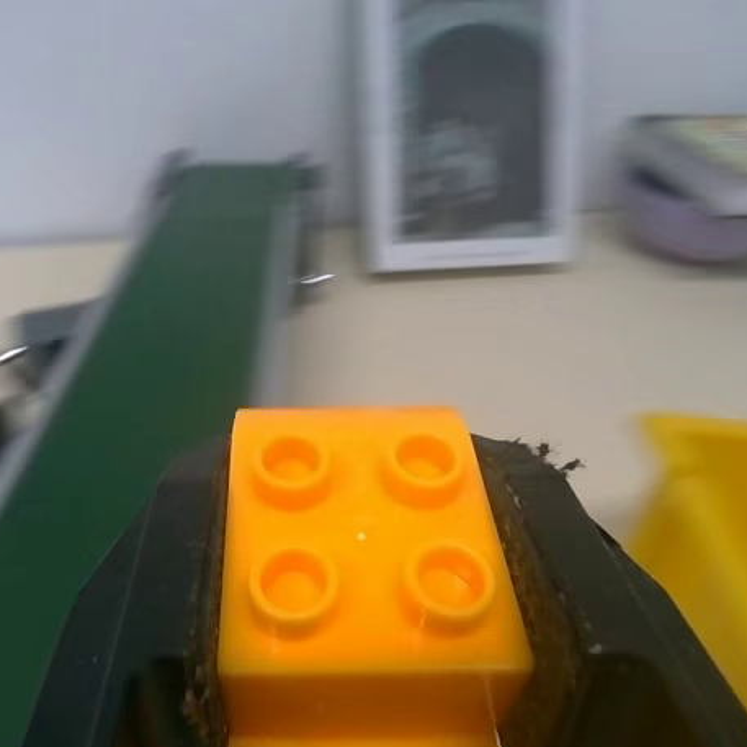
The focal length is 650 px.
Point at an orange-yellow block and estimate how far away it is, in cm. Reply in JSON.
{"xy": [373, 613], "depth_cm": 6.8}
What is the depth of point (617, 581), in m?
0.063
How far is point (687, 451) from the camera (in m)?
0.223
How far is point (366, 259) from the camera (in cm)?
52.0
